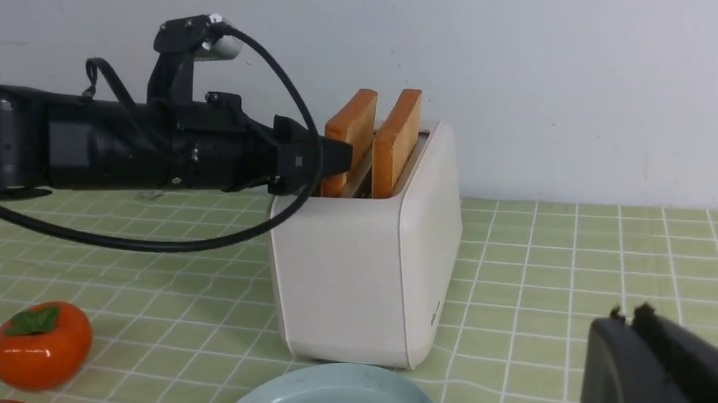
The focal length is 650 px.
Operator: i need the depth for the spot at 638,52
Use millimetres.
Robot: 698 mm
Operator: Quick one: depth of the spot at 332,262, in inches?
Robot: 19.9 in
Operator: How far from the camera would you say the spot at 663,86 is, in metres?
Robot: 0.707 m
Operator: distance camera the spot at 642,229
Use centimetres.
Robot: 73.3 cm
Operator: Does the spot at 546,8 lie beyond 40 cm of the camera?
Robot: yes
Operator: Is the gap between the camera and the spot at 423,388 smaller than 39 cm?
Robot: no
